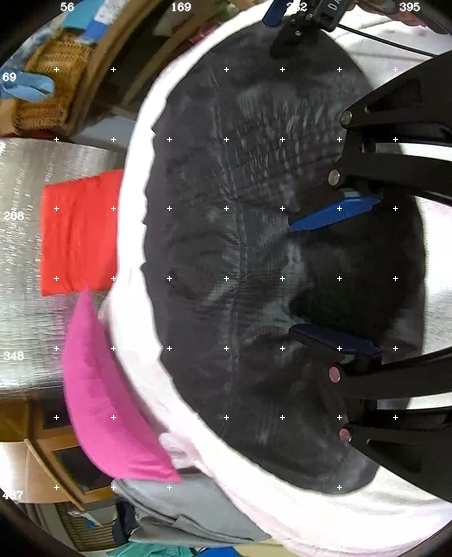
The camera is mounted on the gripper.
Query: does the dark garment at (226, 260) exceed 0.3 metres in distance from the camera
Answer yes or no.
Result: No
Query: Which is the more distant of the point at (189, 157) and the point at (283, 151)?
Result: The point at (189, 157)
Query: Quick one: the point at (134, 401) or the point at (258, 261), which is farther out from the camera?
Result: The point at (134, 401)
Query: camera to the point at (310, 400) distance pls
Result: 0.115 metres
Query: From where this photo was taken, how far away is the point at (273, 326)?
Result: 0.138 metres
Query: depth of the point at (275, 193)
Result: 0.130 metres
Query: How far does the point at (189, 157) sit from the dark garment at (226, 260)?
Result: 0.117 metres
